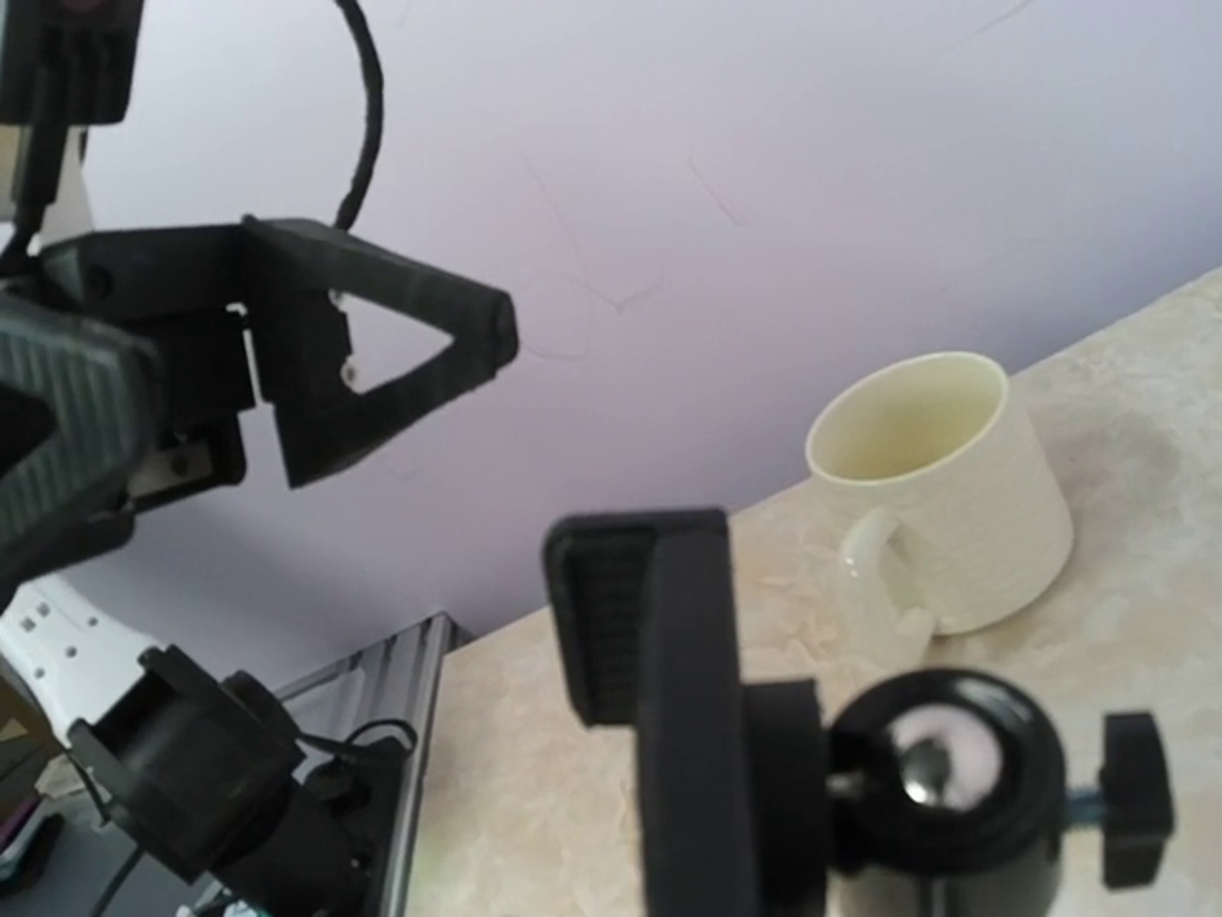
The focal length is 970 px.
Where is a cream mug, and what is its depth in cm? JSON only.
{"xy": [944, 501], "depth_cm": 36.5}
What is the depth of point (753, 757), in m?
0.091
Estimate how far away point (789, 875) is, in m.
0.089
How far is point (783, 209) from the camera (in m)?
0.532
